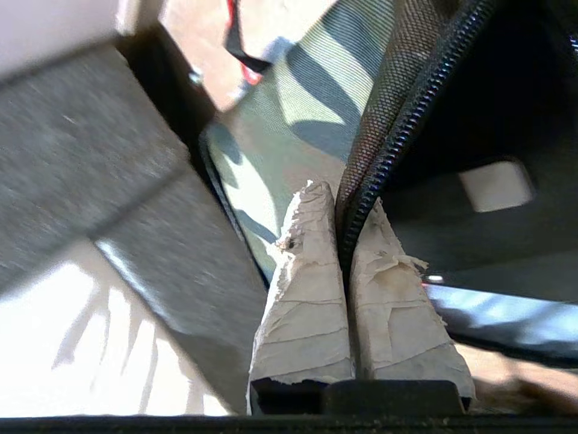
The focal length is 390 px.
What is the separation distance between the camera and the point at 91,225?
65.1 cm

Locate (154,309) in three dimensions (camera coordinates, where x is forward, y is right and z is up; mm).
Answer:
(708, -242, -167)

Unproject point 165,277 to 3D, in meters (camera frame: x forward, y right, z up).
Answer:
(0.720, -0.226, -0.111)

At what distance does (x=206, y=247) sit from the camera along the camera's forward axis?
76.1 cm

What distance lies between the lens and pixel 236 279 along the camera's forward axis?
785 mm

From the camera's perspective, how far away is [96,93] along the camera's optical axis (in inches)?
26.00

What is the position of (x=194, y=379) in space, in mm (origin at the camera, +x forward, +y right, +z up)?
(733, -176, -305)

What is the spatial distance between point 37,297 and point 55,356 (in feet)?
0.33

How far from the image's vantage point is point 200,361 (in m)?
0.74

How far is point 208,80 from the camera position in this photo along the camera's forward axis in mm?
710

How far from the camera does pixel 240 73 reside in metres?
0.61

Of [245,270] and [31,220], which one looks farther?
[245,270]

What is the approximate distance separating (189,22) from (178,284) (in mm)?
456

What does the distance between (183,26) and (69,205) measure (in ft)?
1.15

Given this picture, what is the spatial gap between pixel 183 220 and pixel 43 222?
224 mm

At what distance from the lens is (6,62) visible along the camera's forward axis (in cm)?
59.6

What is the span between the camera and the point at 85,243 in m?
0.66

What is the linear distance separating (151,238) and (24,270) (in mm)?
196
